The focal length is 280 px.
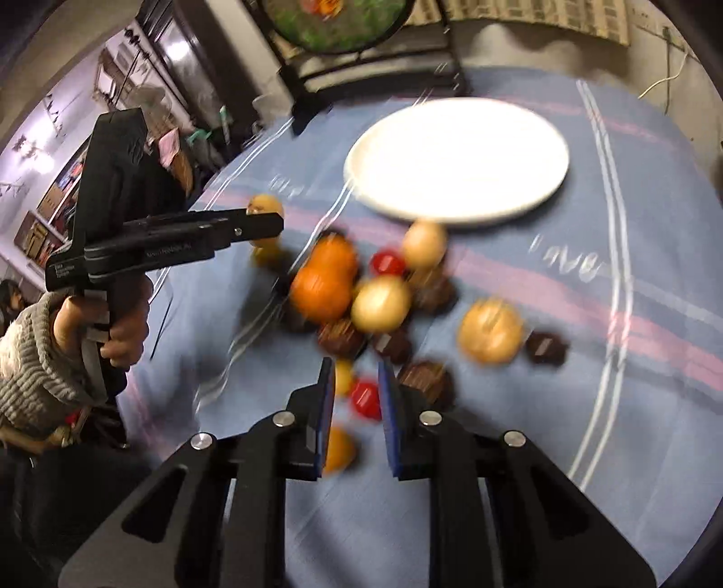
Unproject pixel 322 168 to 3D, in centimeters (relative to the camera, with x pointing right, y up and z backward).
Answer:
(-5.2, 18.5, -37.4)

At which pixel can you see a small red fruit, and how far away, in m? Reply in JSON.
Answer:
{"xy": [365, 398], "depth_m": 0.173}

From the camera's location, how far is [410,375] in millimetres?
173

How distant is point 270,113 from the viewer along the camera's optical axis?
101.7cm

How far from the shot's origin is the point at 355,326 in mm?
209

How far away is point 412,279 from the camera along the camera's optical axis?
211 mm

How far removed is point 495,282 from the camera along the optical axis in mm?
201

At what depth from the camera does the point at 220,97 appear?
3.796 ft

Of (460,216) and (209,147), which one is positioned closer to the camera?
(460,216)

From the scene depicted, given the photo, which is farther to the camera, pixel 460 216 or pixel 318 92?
pixel 318 92

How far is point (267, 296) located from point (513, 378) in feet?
0.799

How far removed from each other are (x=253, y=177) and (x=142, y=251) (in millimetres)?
385

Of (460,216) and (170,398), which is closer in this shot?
(460,216)

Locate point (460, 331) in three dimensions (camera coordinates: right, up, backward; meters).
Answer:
(0.068, -0.024, -0.176)

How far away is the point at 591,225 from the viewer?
0.181 metres

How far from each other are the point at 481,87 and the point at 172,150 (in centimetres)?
207.7

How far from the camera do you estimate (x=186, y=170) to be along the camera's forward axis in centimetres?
156.4

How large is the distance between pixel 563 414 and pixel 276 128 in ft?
2.307
